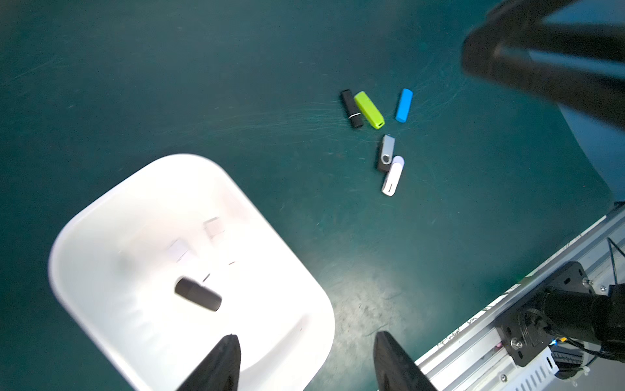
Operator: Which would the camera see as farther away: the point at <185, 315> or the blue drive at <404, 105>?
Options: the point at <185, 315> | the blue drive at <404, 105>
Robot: the blue drive at <404, 105>
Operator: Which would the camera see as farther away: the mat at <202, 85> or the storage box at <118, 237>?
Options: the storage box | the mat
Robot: the mat
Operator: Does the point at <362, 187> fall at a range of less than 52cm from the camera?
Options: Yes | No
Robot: Yes
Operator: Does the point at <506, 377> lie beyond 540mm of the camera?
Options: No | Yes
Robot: No
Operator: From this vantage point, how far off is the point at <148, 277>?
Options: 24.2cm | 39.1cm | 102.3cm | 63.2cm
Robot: 24.2cm
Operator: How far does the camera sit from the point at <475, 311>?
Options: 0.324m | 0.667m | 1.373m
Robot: 0.324m
